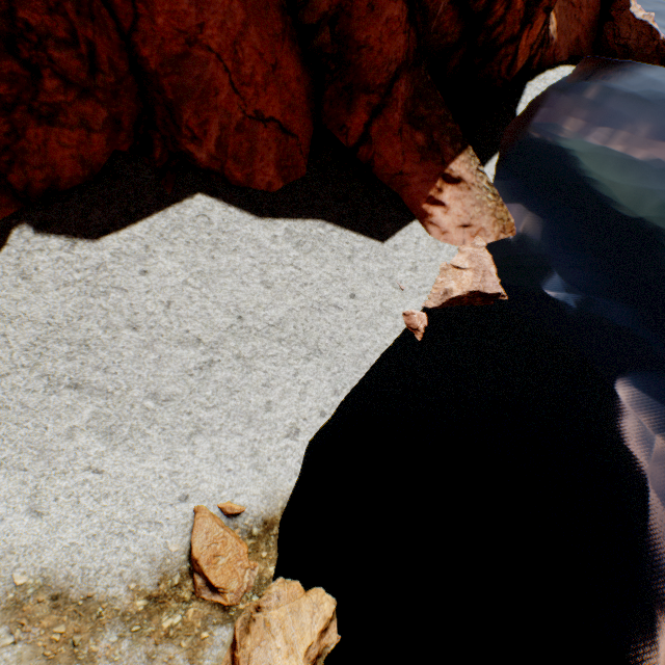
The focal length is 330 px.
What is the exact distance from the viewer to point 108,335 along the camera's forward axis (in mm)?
6891

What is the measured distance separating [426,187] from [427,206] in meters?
0.61

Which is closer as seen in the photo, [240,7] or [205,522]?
[205,522]

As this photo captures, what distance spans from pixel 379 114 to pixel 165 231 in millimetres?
7400

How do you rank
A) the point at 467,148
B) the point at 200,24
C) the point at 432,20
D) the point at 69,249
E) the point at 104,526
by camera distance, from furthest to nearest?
the point at 432,20, the point at 467,148, the point at 200,24, the point at 69,249, the point at 104,526

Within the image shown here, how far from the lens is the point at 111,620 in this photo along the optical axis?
5289 millimetres

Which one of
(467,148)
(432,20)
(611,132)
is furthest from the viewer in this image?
(611,132)

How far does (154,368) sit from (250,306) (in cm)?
247

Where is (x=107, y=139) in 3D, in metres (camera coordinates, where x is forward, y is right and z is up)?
(7.70, -5.21, 4.46)

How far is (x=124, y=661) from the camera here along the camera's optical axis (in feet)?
16.8

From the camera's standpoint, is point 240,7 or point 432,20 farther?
point 432,20

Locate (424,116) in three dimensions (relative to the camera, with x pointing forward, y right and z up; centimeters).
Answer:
(1102, 305, 714)

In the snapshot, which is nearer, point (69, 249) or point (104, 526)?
point (104, 526)

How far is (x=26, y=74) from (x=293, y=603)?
1108 centimetres

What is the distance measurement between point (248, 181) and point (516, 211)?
32.2ft

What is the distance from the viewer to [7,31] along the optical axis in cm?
632

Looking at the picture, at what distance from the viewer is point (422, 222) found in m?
10.8

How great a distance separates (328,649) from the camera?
5754 millimetres

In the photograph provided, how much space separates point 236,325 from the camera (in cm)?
775

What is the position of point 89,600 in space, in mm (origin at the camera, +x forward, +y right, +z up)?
(5320, -3882, -4281)

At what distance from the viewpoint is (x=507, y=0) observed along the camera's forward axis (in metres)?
13.7

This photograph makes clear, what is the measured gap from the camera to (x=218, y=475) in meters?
6.62

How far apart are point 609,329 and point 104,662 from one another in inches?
539
